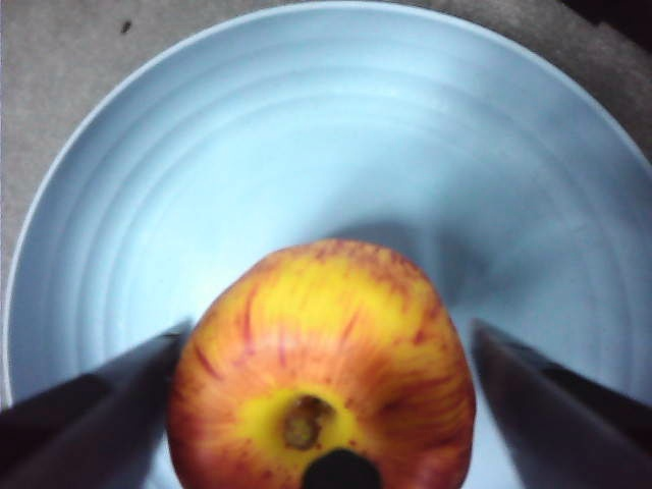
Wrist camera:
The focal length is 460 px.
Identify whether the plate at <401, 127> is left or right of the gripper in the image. right
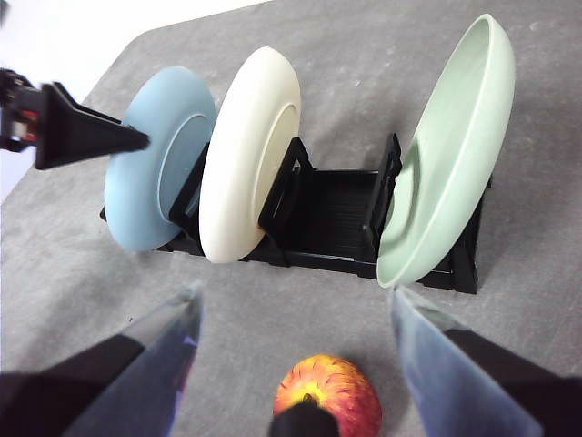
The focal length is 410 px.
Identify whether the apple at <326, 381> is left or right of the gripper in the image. right
